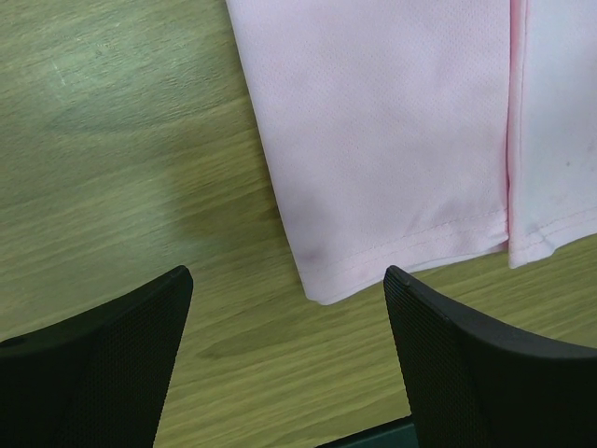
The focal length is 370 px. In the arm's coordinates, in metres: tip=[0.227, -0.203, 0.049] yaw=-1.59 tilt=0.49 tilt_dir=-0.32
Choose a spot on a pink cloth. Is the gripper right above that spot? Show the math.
Pink cloth: pixel (380, 97)
Going straight down, the gripper lands at: (276, 237)
Error right in the picture ≈ 0.047 m
Error up in the picture ≈ 0.066 m
Picture right, in the arm's axes = (cos(yaw), sin(yaw)) = (cos(-1.59), sin(-1.59)) = (-0.019, -1.000)
Picture up, in the arm's axes = (-sin(yaw), cos(yaw)) = (1.000, -0.019)
Move = error right × picture right + error up × picture up = 0.047 × (-0.019, -1.000) + 0.066 × (1.000, -0.019) = (0.065, -0.048) m
New position = tip + move = (0.227, -0.203) + (0.065, -0.048) = (0.292, -0.251) m
Length of the move = √(0.065² + (-0.048)²) = 0.081 m
Lined up (within 0.02 m)? 0.081 ≥ 0.02, so no
